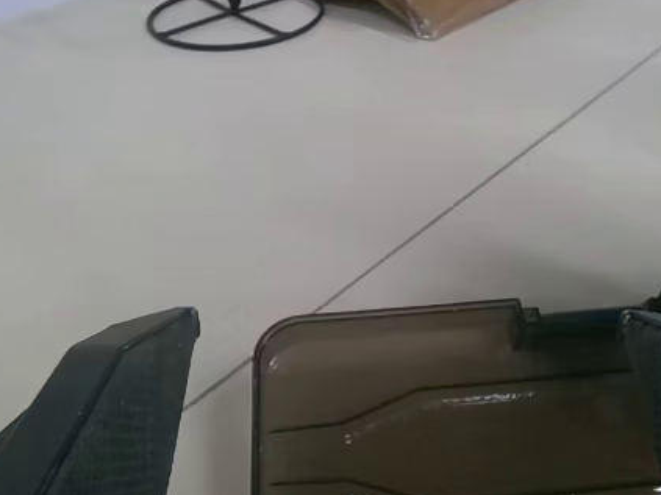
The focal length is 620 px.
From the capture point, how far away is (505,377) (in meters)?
0.18

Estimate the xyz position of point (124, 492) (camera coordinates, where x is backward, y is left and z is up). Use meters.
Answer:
(-0.070, 0.024, -0.028)

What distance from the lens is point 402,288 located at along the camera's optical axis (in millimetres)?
232

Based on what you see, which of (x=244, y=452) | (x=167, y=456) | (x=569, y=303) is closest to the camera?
(x=167, y=456)

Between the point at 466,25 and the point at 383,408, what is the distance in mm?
340

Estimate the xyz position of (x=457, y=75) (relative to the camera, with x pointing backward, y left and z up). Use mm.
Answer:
(-376, -77, 104)

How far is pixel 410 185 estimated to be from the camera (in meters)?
0.29

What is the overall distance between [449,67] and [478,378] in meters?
0.25

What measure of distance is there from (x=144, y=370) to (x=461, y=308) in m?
0.14

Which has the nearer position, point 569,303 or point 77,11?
point 569,303

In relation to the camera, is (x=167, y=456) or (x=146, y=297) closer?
(x=167, y=456)

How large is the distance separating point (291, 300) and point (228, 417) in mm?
55

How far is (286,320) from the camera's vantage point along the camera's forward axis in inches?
7.92

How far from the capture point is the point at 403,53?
40.6 cm

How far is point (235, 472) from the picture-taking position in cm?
17.4

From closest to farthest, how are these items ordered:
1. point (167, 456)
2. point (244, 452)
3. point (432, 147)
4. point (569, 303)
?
1. point (167, 456)
2. point (244, 452)
3. point (569, 303)
4. point (432, 147)

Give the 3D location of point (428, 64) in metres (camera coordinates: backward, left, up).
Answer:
(-0.390, -0.062, 0.114)

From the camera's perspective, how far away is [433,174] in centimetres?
29.3

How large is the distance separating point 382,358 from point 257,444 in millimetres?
46

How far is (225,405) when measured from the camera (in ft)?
0.63

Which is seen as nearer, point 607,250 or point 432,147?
point 607,250

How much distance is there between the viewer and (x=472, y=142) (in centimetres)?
31.5

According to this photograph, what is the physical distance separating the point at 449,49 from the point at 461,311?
25.9cm
